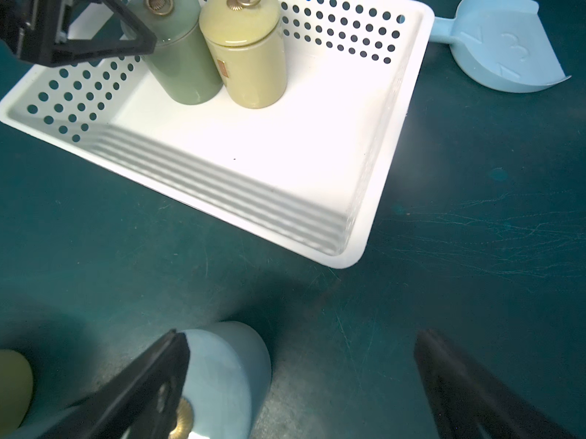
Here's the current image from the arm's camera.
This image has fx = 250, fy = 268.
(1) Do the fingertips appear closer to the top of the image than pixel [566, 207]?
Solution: no
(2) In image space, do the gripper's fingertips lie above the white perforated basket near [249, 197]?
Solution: no
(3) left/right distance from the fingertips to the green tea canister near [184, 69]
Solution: left by 12.5cm
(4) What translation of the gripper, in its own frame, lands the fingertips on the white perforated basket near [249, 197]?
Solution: left by 5.5cm, down by 2.3cm, forward by 19.1cm
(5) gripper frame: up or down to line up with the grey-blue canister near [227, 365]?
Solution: down
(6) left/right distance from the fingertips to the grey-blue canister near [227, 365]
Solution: left by 4.2cm
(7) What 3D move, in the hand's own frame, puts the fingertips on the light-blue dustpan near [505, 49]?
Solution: right by 27.1cm, up by 12.0cm, forward by 31.8cm
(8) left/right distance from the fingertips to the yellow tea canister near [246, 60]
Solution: left by 5.3cm
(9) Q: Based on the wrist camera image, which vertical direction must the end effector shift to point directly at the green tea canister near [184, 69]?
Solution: up
